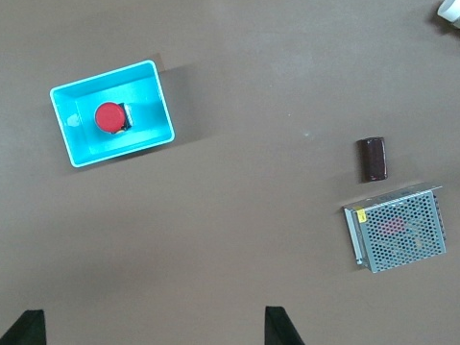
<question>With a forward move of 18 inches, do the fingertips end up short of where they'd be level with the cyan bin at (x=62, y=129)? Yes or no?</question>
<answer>No</answer>
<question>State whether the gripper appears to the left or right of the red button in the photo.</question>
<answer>right</answer>
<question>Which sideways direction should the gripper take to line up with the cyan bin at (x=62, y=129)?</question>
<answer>left</answer>
